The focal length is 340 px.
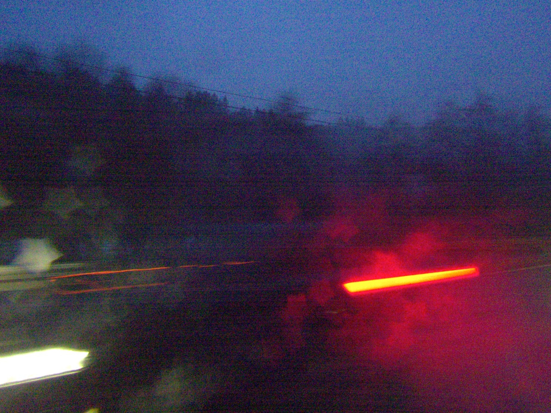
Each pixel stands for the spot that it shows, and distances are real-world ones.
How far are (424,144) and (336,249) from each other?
4070 cm

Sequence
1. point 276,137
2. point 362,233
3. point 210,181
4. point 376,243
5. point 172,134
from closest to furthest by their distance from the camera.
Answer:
1. point 376,243
2. point 362,233
3. point 276,137
4. point 172,134
5. point 210,181

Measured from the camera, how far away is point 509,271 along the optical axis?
7.83 m

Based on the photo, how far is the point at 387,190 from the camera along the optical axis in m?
38.7

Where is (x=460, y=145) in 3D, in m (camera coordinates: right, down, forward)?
(19.99, -6.31, 36.10)

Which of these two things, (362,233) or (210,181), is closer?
(362,233)

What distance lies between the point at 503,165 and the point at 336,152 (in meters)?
36.4

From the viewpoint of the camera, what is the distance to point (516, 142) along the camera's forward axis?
36208 millimetres

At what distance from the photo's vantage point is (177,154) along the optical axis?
118 feet

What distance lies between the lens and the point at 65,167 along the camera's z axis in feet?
108

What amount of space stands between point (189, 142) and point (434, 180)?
29253 millimetres

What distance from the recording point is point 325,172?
25.8 meters

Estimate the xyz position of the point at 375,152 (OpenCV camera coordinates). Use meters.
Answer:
(16.45, -8.44, 55.28)

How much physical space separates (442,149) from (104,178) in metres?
34.8

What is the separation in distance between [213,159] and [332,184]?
13.6 m

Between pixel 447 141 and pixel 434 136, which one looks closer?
pixel 447 141

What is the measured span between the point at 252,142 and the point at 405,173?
98.1ft

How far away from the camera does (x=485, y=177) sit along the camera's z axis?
4327 cm

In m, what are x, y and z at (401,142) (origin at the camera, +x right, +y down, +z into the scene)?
(20.07, -9.85, 53.66)

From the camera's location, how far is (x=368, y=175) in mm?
56160

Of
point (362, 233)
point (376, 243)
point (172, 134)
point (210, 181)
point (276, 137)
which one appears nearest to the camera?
point (376, 243)

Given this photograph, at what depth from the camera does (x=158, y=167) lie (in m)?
31.2
